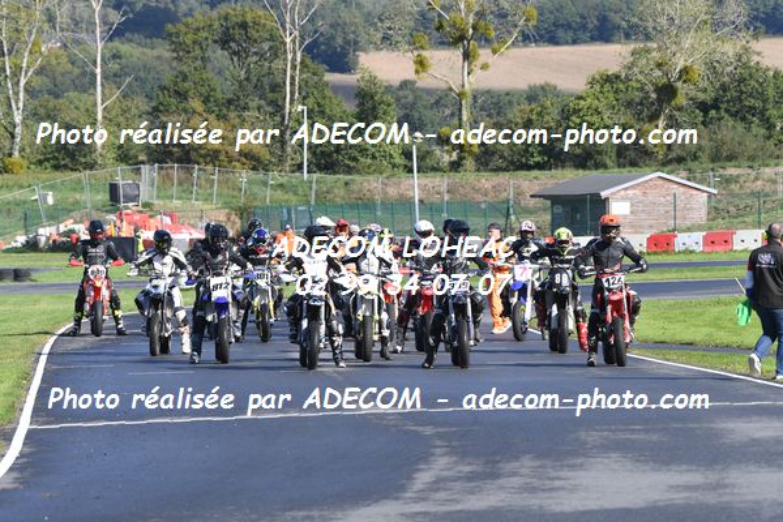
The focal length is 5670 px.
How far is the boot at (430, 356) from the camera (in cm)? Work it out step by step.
Edges: (431, 344), (426, 369)
Physical size ≈ 29.0 cm
Size in the image = √((431 - 426)² + (369 - 344)²) = 25 px
Distance from the camera = focal length · physical size / size in the image = 5670 · 29.0 / 25 = 6577.2 cm
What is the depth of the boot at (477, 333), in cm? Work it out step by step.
Edges: (477, 319), (477, 344)
Physical size ≈ 29.7 cm
Size in the image = 344 - 319 = 25 px
Distance from the camera = focal length · physical size / size in the image = 5670 · 29.7 / 25 = 6736.0 cm
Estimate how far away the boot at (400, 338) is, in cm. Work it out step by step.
Edges: (401, 326), (398, 353)
Physical size ≈ 36.3 cm
Size in the image = √((401 - 398)² + (353 - 326)²) = 27 px
Distance from the camera = focal length · physical size / size in the image = 5670 · 36.3 / 27 = 7623.0 cm
